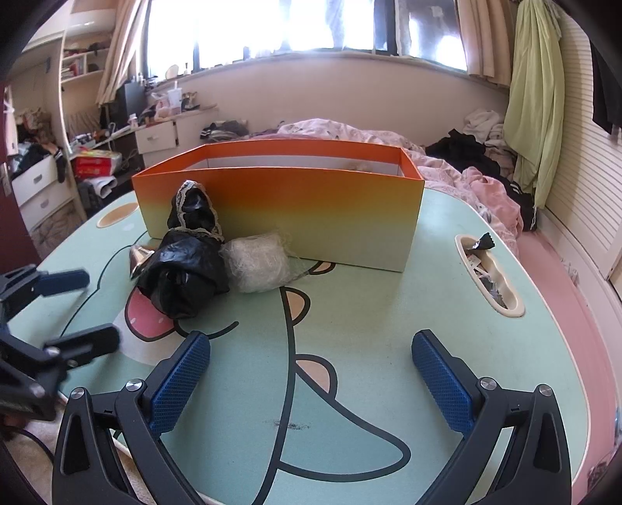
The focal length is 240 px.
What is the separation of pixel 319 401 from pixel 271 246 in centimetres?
9.2

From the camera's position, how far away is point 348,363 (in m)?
0.11

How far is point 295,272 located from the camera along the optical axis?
0.16 metres

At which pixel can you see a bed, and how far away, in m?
(447, 179), 0.525 m

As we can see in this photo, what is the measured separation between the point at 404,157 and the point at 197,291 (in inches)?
7.65

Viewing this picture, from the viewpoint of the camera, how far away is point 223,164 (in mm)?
267

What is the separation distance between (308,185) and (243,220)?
2.14 inches

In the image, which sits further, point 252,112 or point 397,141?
point 252,112

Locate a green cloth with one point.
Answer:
[535, 89]

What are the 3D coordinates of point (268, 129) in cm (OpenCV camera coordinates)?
(-26.5, -84.9, 131.7)

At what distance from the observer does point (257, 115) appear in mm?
1268

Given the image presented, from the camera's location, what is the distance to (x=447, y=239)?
0.20 m

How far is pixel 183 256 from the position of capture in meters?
0.12

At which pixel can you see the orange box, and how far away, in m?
(280, 202), 0.146 m

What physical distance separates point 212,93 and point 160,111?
0.37 m

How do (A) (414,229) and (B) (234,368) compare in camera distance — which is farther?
(A) (414,229)

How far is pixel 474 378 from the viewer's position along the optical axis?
0.206 feet

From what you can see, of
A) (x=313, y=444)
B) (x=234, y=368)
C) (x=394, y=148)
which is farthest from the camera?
(x=394, y=148)

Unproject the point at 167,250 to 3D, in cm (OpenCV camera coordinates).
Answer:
(-7.9, -0.8, 11.6)

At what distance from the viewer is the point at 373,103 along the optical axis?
107.3 centimetres
